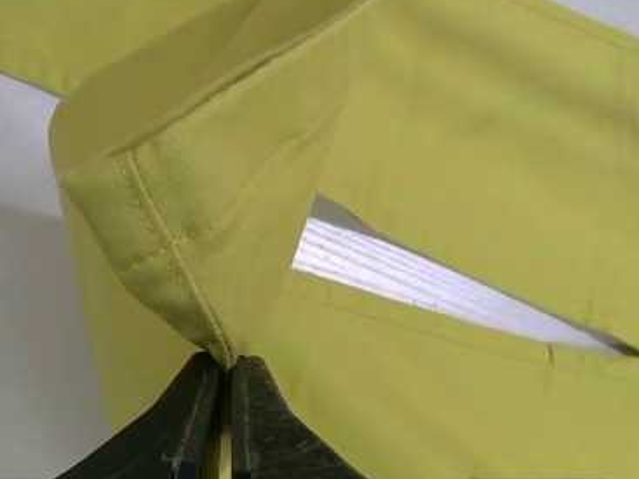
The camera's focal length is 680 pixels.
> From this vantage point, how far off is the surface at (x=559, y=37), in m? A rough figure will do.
0.50
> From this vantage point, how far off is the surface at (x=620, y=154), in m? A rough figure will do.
0.50
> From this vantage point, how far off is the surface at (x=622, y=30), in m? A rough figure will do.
0.53
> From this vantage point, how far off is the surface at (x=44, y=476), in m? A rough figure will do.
0.33
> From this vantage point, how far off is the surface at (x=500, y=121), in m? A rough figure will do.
0.47
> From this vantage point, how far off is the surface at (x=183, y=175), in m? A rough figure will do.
0.13
